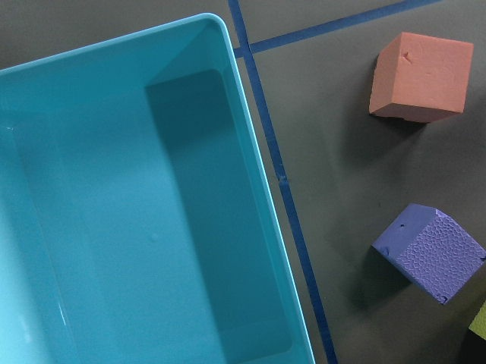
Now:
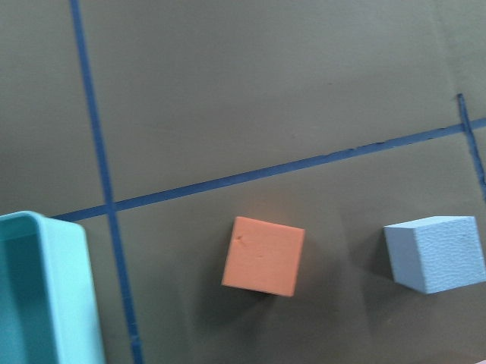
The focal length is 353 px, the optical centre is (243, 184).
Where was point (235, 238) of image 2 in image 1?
[401, 55]
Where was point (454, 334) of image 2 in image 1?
out of view
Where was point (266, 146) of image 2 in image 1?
out of view
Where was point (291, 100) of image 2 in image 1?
out of view
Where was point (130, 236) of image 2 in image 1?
[270, 78]
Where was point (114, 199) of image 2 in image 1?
[249, 41]
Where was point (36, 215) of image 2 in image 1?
[220, 17]
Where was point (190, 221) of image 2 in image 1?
[330, 60]
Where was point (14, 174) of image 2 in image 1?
[145, 18]
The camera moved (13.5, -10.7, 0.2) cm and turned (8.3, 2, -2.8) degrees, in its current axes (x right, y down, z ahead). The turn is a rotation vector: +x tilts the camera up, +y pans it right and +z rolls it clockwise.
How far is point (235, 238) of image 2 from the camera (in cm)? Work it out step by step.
In image 1: (401, 55)
Lens distortion: small
Without the rotation = (401, 55) rotated by (-8.3, -2, 2.8) degrees = (385, 119)
Shift in x = 385 - 235 = 150 px
Pixels from centre = 385 - 243 = 142 px
Depth = (focal length · move right - pixels from centre · move ahead) / shift = (353 · 13.5 - 142 · 0.2) / 150 = (4765.5 - 28.4) / 150 = 4737.1 / 150 = 31.6 cm
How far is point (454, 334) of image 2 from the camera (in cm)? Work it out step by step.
In image 1: out of view, so can't triangulate
Estimated depth ≈ 37.4 cm
